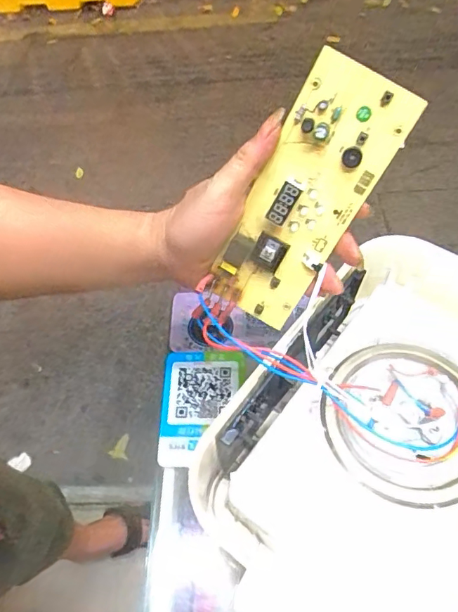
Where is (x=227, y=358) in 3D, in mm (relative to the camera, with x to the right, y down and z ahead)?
(-1, 58, 531)

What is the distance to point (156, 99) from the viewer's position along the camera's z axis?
2424 millimetres

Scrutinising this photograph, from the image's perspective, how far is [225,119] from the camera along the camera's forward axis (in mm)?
2241

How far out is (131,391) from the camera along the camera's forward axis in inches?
62.00

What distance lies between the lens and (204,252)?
35.8 cm

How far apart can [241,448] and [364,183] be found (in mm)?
260

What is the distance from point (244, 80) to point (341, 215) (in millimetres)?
2192

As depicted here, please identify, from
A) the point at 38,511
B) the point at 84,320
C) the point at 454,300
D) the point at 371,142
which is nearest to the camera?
the point at 371,142

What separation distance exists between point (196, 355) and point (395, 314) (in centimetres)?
22.0

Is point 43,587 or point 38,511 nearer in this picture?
point 38,511

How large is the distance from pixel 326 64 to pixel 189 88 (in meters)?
2.297

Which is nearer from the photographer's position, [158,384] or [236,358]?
[236,358]

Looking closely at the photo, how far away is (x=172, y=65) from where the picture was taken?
2463 mm

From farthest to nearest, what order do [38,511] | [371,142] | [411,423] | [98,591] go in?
[98,591] > [38,511] > [411,423] > [371,142]

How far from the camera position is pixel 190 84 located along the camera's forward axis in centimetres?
239.9

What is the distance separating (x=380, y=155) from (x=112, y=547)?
3.858 ft

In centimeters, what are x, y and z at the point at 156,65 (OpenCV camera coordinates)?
(-38.5, -128.6, 254.5)

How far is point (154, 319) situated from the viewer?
174.2 cm

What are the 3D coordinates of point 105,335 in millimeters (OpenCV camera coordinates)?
(-454, 110, 1752)

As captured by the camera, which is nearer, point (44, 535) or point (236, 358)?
point (236, 358)

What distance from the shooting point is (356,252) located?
346mm

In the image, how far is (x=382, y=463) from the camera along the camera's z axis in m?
0.365
